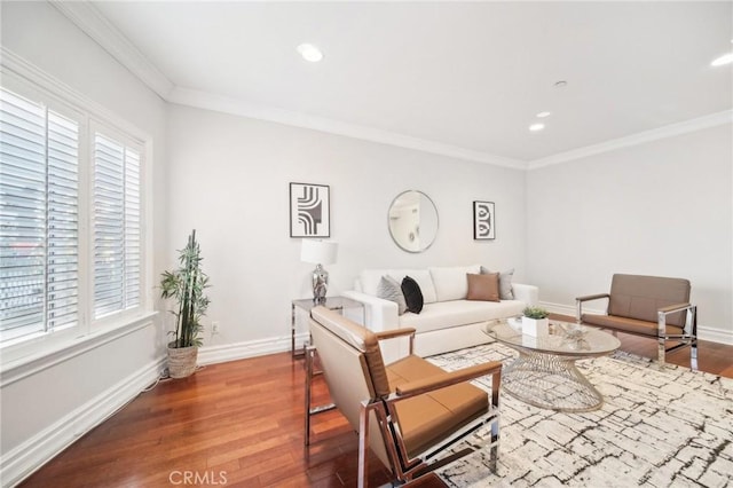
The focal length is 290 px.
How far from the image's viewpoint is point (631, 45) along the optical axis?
2.22 meters

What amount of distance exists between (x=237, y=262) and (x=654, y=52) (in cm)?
411

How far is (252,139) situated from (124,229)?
1.53m

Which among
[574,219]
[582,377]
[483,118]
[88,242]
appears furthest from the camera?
[574,219]

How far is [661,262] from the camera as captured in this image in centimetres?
395

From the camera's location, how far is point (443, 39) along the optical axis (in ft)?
7.13

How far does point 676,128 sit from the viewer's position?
3.75 metres

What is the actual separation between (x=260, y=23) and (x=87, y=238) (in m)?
1.87

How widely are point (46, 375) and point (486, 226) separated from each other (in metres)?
5.19

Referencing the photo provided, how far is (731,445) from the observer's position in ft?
5.65

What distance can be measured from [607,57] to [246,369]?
417 cm

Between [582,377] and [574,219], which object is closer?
[582,377]

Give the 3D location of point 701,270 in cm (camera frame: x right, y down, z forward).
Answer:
(416, 33, 364)

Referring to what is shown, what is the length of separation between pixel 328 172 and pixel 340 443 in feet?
9.32

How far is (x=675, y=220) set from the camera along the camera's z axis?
12.5 feet

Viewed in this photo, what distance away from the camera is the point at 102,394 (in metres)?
2.02

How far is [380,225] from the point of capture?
4047mm

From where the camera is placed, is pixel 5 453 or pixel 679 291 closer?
pixel 5 453

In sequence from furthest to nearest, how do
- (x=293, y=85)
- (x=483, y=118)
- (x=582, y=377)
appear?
(x=483, y=118)
(x=293, y=85)
(x=582, y=377)

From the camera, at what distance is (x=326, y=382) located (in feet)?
5.50

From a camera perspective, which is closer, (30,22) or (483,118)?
(30,22)

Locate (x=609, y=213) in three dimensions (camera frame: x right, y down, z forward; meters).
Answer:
(3.67, -0.46, 4.42)

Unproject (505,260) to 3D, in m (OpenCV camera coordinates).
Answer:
(2.49, 0.30, 5.25)
